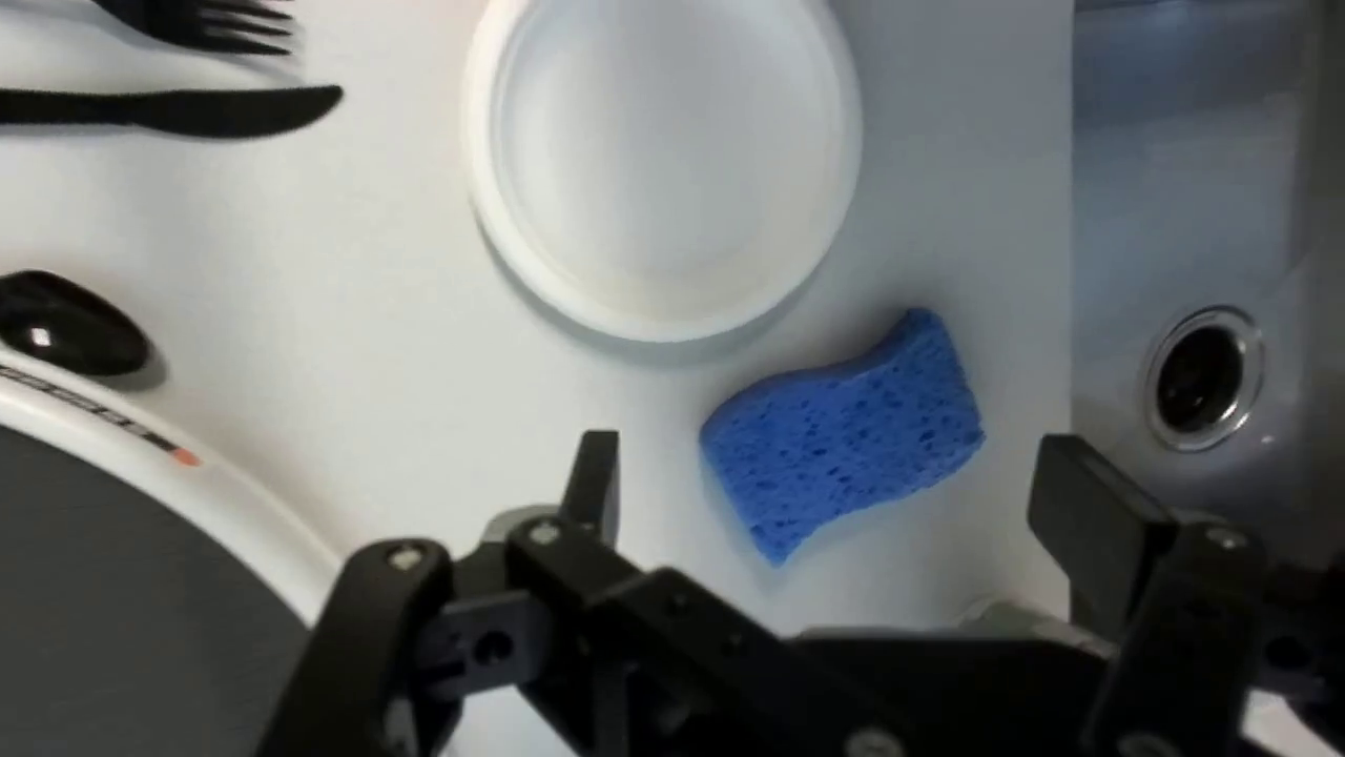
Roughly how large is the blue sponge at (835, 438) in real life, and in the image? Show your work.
True span ≈ 11.2 cm
Edge pixels: (727, 494), (963, 373)
Apparent span = sqrt((963 - 727)^2 + (494 - 373)^2) = 265 px
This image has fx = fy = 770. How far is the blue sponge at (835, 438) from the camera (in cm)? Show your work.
Distance from the camera = focal length * true span / apparent span = 770 * 11.2 / 265 = 32.5 cm
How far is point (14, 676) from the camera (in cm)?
26.3
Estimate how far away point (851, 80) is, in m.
0.298
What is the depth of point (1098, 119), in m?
0.542
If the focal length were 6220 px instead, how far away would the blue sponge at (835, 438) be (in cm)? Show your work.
Distance from the camera = focal length * true span / apparent span = 6220 * 11.2 / 265 = 262.9 cm
